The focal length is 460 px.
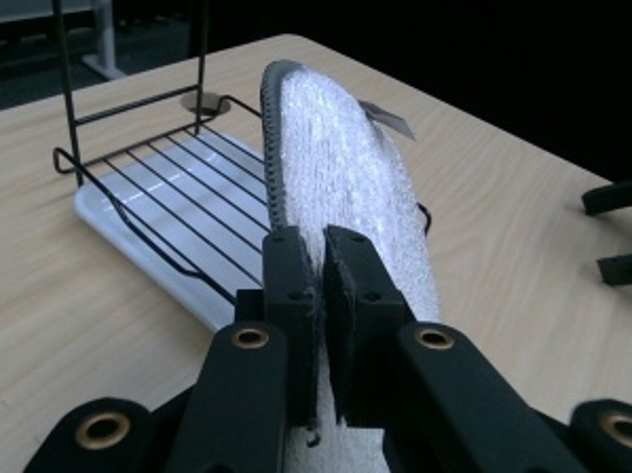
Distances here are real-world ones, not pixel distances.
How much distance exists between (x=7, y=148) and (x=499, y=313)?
1.245ft

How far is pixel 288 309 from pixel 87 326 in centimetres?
20.5

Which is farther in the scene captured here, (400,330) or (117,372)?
(117,372)

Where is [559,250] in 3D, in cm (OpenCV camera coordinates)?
(20.1, 1.1, 40.0)

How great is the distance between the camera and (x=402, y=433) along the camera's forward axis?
0.074 m

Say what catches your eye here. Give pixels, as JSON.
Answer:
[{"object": "white tray", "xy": [142, 229]}]

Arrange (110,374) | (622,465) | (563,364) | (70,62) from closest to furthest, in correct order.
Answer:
(622,465) < (110,374) < (563,364) < (70,62)

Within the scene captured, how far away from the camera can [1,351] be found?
0.218 metres

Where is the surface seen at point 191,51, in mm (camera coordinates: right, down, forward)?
(-431, -639, 1545)

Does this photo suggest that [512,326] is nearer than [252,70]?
Yes

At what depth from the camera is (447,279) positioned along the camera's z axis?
338 mm

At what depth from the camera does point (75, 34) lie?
1954mm

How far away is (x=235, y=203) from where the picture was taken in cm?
33.4

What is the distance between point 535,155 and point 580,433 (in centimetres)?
51.3

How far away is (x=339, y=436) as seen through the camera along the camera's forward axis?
0.319 ft

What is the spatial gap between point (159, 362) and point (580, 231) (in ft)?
1.235

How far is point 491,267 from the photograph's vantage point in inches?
14.22

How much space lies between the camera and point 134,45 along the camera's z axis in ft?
6.656
